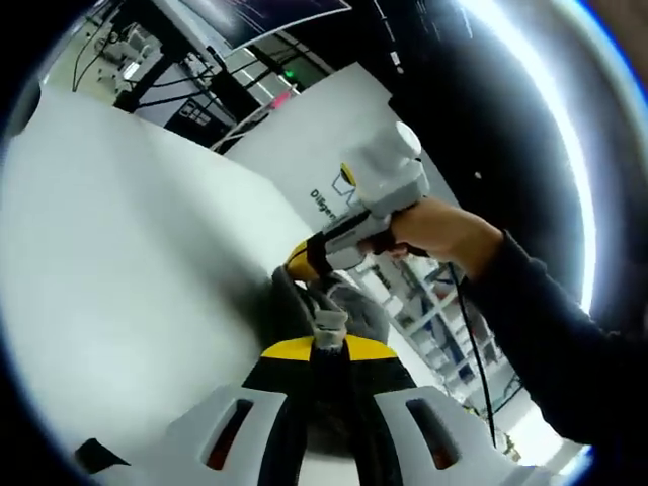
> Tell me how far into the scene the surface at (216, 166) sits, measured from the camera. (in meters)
~0.360 m
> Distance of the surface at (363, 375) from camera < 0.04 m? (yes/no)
no
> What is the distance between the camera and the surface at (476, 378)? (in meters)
~3.141 m
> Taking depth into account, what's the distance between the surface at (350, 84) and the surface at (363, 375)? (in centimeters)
~313.8 cm
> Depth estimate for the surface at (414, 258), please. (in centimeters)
~231.9 cm
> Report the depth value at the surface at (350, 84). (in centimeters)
~232.1 cm
